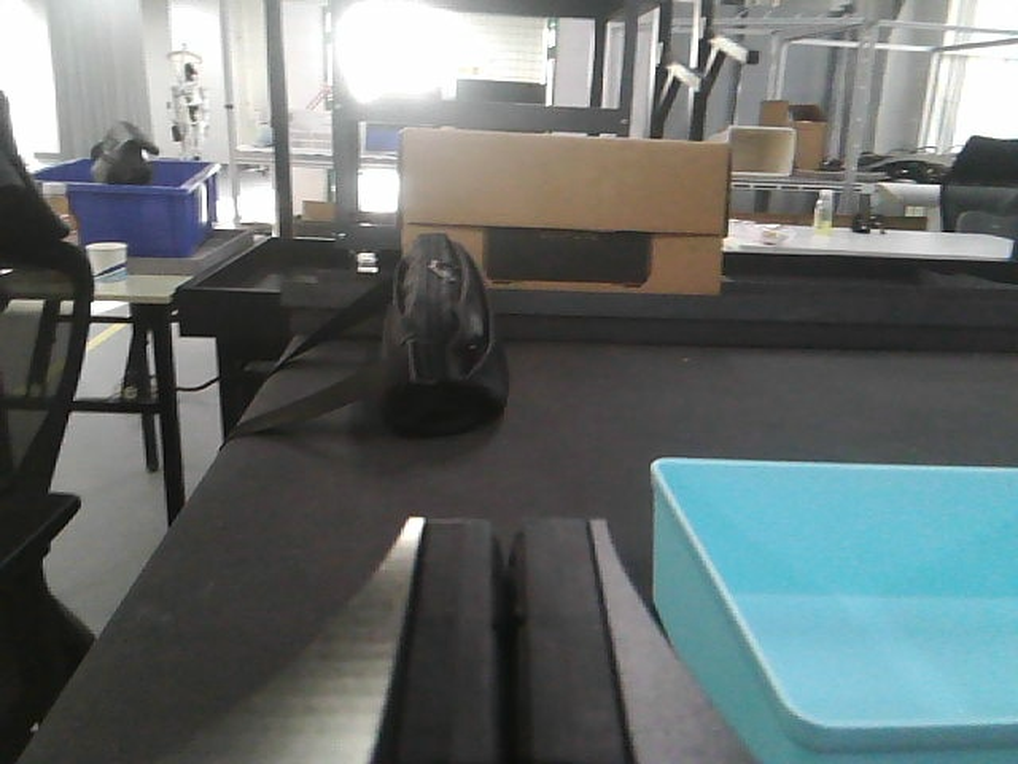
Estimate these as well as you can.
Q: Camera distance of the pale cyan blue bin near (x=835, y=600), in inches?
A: I'd say 20.7 in.
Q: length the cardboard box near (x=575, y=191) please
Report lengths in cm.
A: About 45.5 cm.
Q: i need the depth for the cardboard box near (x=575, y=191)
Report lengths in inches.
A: That's 41.7 in.
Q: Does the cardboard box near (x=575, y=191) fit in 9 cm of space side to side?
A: No
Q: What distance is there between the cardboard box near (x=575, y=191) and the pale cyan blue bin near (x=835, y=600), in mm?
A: About 664 mm.
